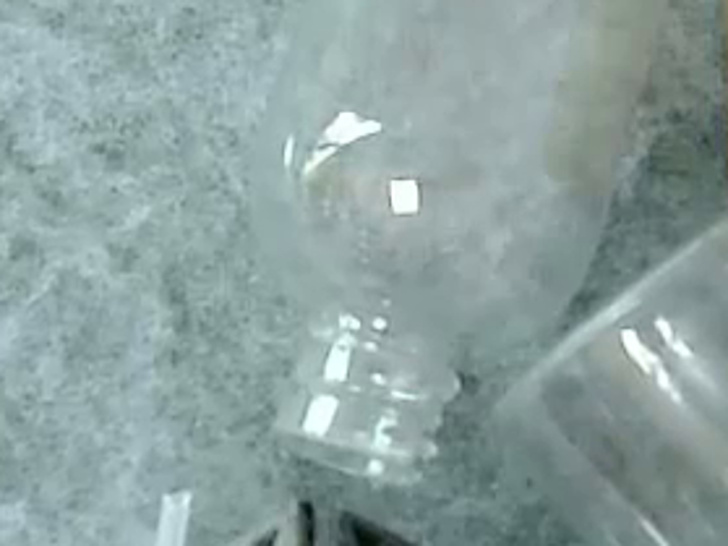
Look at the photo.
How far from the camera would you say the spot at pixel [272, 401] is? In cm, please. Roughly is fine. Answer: Somewhere near 16 centimetres.
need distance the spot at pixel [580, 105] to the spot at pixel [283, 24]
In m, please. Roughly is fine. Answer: I get 0.05 metres.
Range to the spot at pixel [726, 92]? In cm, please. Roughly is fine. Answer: I'd say 17 centimetres.
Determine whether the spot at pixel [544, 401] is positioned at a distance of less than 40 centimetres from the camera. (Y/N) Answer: Y.
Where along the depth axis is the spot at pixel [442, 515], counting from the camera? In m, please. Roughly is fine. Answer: 0.15 metres from the camera.
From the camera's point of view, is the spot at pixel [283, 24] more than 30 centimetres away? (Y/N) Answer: N.
